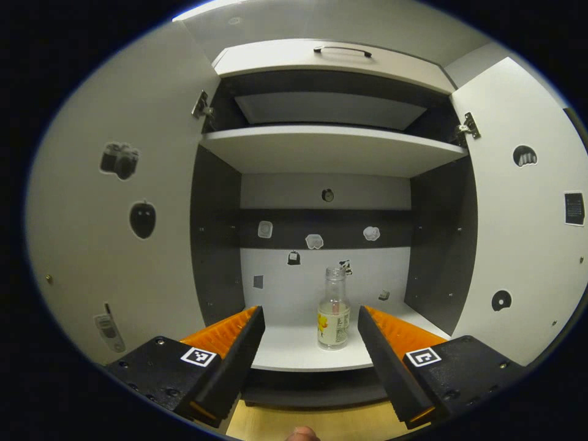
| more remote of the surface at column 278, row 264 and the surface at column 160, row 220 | the surface at column 278, row 264 |
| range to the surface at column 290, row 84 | 0.293 meters |
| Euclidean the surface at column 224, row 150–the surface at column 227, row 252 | 0.225 meters |
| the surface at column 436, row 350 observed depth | 0.055 meters |
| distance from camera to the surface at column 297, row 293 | 0.471 meters |
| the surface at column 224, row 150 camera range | 0.307 meters |
